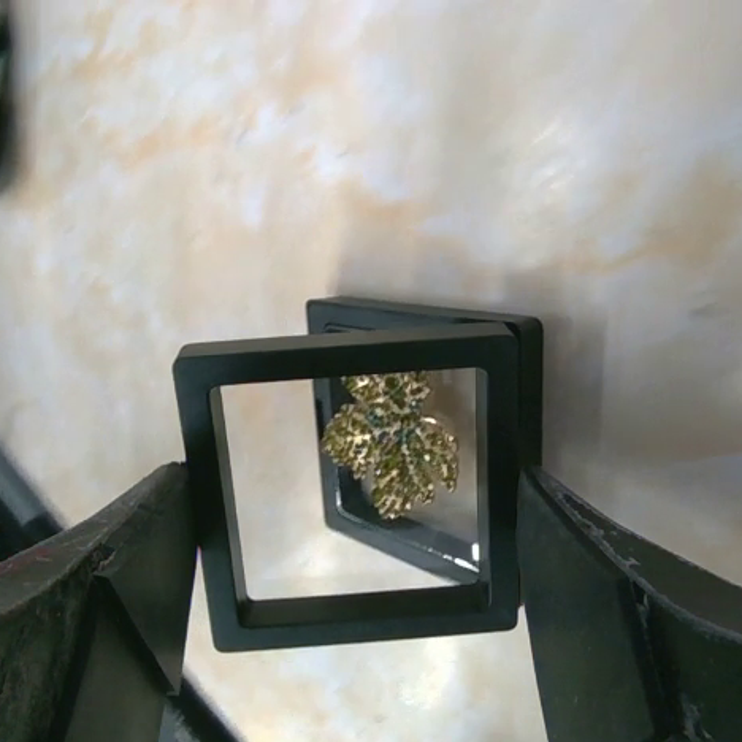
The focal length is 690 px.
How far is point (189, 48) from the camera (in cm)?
21.7
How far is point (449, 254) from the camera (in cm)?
16.3
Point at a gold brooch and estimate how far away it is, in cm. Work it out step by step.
Pixel: (387, 443)
Endpoints: (336, 463), (435, 420)
Apparent size = √((435 − 336)² + (463 − 420)²) = 108 px
Actual size ≈ 2.7 cm
Distance = focal length × actual size / apparent size = 690 × 2.7 / 108 = 17.3 cm
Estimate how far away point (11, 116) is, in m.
0.333
